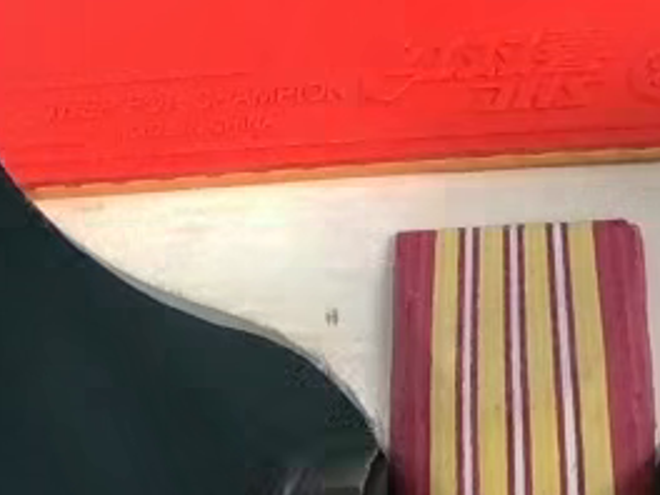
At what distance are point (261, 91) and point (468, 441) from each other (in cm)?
4.6

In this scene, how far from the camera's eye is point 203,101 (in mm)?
111

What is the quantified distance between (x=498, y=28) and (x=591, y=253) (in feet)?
0.089

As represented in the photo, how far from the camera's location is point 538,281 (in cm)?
9.5

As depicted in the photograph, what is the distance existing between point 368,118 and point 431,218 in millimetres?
13

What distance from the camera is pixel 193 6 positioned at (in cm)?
11.3

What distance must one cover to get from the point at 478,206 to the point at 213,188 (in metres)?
0.029

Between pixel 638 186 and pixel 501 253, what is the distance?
17 mm

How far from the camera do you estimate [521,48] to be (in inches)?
4.17

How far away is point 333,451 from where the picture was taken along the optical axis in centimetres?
9.2

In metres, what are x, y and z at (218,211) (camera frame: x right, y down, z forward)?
(-0.012, -0.004, 0.108)

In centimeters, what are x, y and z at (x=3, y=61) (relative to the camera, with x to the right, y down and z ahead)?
(-3.6, -2.1, 11.5)

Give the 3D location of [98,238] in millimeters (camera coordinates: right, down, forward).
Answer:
(-25, -1, 110)

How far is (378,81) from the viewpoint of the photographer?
4.24 inches

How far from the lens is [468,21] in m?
0.107

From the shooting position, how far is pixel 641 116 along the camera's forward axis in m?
0.103

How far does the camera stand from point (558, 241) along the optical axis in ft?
0.319
